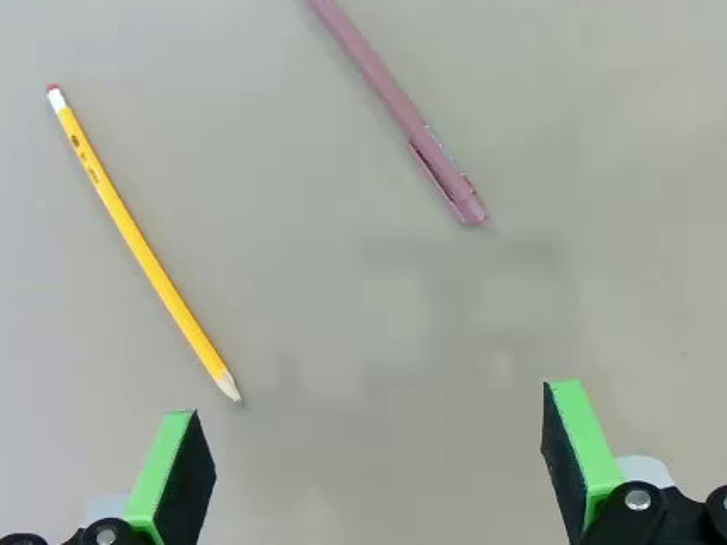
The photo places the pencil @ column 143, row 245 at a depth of 10.5 in.
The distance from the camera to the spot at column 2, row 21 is 11.6 in.
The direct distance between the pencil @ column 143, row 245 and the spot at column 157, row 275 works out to 0.6 in.
